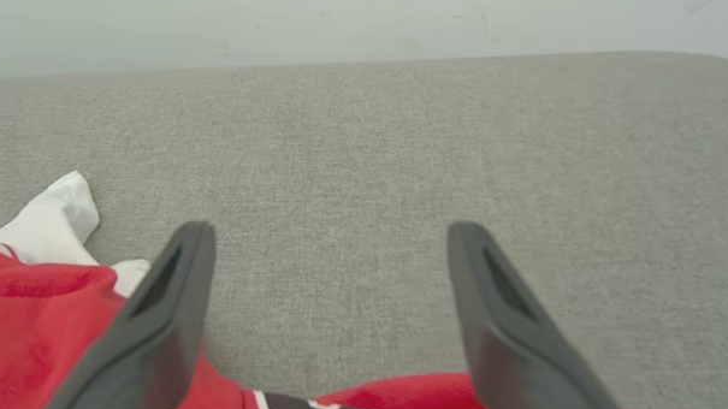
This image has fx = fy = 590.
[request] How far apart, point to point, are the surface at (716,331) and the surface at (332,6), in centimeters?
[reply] 45.9
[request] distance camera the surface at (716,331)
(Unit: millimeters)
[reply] 255
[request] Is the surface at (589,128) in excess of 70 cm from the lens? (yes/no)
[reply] No.
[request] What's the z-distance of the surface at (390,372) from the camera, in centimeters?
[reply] 23.7
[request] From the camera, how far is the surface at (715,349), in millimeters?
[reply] 248
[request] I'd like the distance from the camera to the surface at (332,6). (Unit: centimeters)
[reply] 59.2
